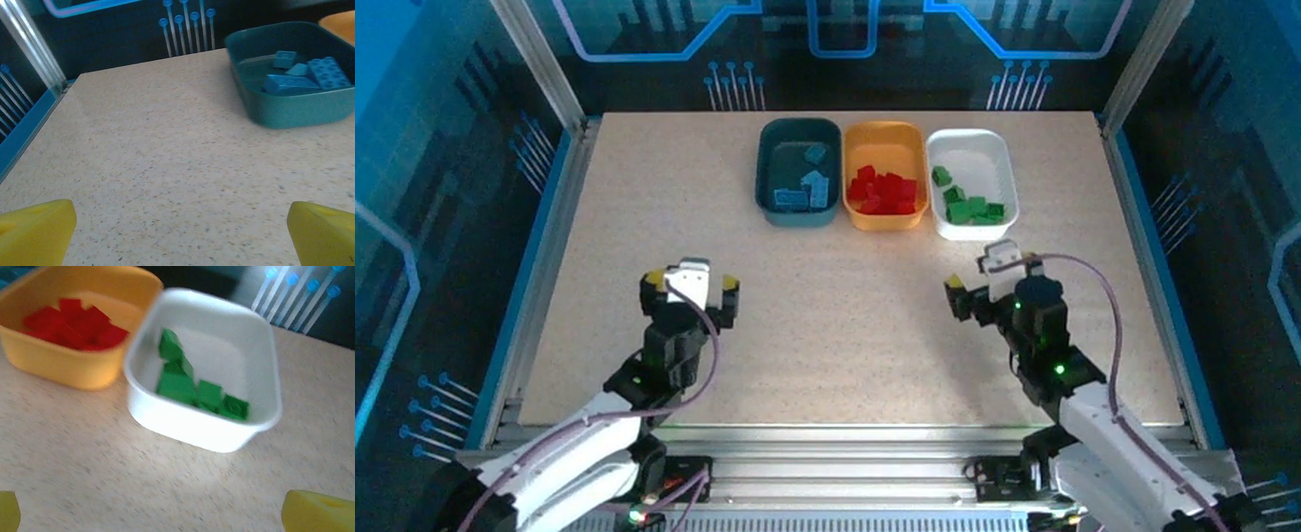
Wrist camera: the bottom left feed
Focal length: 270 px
the white tub located at column 186, row 426 how wide
(in centimetres) Reply in plain English.
16.3 cm wide.

